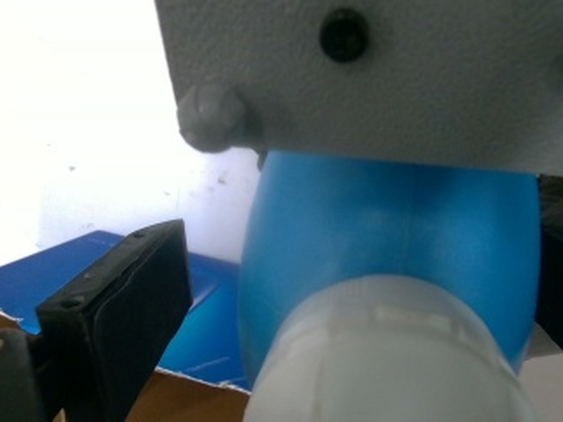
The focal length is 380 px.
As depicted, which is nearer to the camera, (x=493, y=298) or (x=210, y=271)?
(x=493, y=298)

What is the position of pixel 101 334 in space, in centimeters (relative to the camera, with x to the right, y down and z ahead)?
(-3.0, 2.1, 6.7)

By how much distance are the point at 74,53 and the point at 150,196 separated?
0.479 ft

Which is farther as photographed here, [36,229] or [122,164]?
[36,229]

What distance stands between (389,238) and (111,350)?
53 millimetres

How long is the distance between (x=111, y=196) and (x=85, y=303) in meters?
0.363

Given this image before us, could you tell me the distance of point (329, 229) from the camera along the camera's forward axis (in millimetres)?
71

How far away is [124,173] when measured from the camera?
39.2 centimetres

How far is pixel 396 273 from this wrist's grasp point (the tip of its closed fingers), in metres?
0.045

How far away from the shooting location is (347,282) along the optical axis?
0.067 meters

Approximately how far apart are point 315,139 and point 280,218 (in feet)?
0.092

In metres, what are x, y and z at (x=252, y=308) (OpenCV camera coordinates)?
(-0.006, 0.021, 0.082)

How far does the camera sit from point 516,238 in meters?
0.071

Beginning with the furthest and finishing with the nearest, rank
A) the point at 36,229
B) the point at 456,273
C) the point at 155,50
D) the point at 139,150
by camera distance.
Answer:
the point at 36,229 → the point at 139,150 → the point at 155,50 → the point at 456,273

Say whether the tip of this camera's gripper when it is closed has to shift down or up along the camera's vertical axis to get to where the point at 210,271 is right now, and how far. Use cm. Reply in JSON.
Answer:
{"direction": "down", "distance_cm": 4.8}

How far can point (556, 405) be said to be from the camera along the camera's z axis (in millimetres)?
387

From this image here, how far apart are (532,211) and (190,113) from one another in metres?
0.069

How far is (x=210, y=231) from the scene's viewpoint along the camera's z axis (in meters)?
0.387

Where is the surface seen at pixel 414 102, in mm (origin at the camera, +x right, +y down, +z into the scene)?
(17, -14, 48)

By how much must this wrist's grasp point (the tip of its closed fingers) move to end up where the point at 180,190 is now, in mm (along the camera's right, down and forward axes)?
(-118, -27, 271)

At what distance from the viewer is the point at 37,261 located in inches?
12.92

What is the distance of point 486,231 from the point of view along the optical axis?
0.068 m

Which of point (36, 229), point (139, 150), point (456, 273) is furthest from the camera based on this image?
point (36, 229)

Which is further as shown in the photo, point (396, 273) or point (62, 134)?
point (62, 134)

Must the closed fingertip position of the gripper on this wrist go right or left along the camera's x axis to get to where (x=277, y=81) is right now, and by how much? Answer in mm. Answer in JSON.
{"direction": "left", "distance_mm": 21}

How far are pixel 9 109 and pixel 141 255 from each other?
16.23 inches

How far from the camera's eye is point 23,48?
1.250 feet
